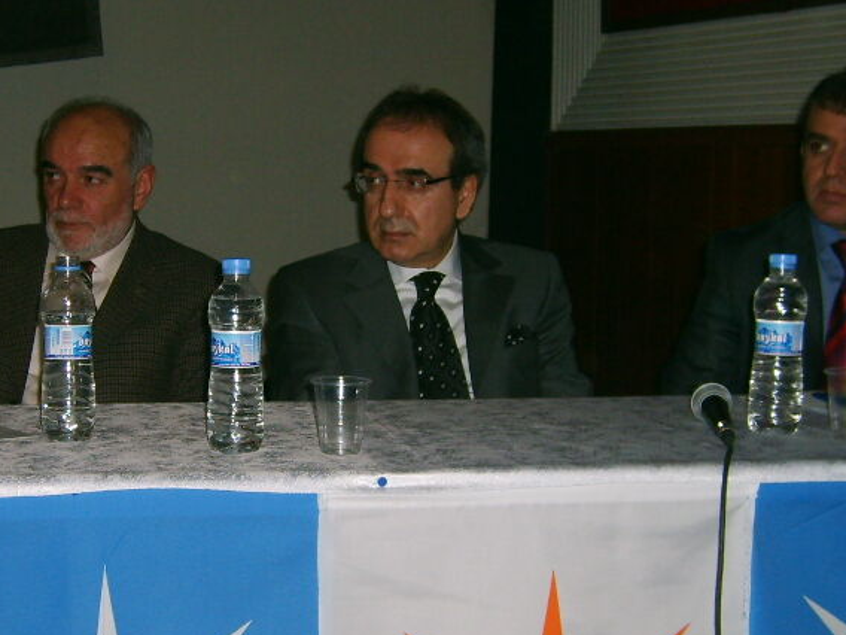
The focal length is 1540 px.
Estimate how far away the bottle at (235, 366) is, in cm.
172.2
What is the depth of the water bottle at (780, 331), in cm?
185.6
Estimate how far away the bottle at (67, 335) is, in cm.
180.5
